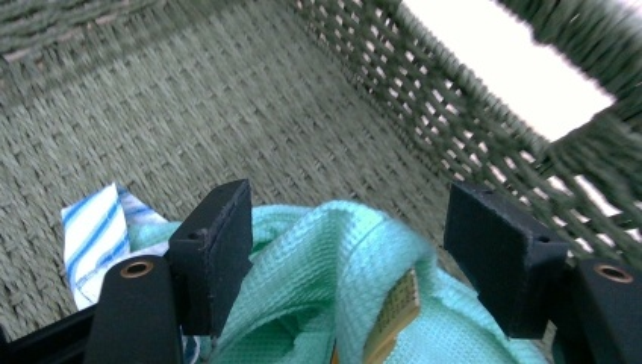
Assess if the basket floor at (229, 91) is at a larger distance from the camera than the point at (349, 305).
Yes
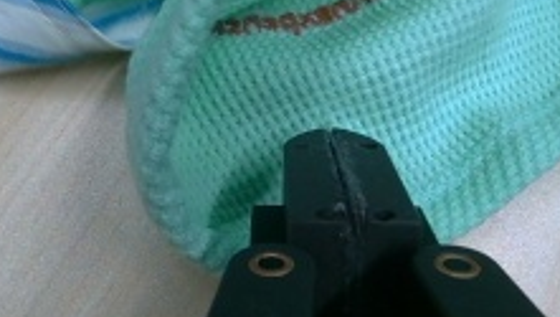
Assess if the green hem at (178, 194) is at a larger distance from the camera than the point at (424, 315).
Yes
